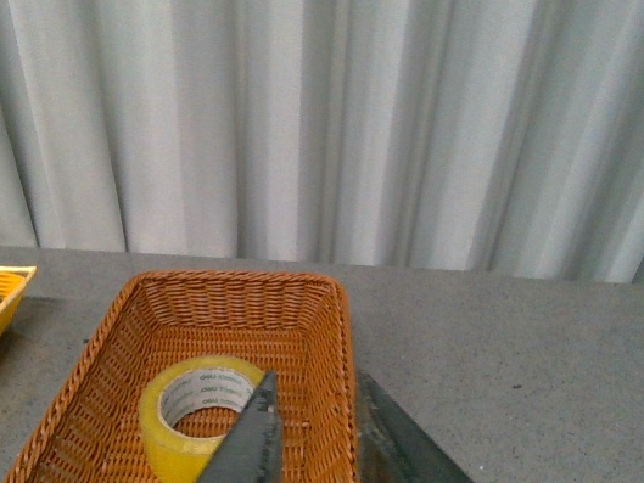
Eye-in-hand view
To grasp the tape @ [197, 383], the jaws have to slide left.
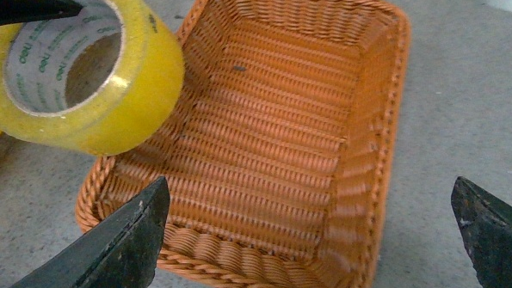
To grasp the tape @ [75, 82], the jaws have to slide left.
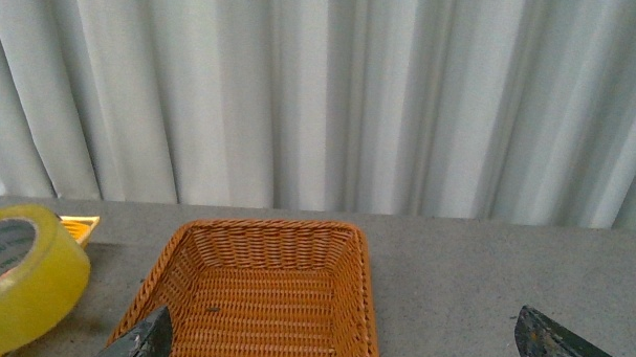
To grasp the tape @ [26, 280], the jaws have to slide left.
